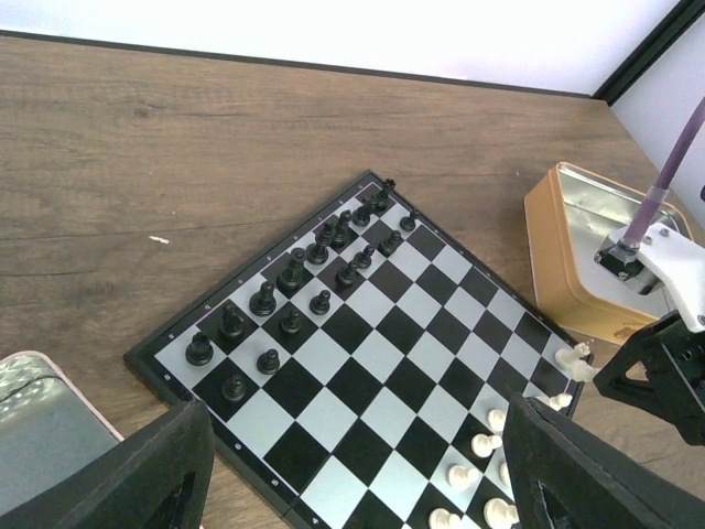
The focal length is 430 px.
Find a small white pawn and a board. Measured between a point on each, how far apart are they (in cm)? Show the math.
Small white pawn: pixel (502, 509), depth ≈ 28.8 cm
Board: pixel (348, 438), depth ≈ 29.3 cm
Offset across the image ≈ 11.4 cm
Depth offset = 29.3 − 28.8 = 0.5 cm
Total distance = √(offset across the image² + depth offset²) = √(11.4² + 0.5²) = 11.4 cm
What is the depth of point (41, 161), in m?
0.343
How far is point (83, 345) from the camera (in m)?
0.284
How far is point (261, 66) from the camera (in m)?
0.495
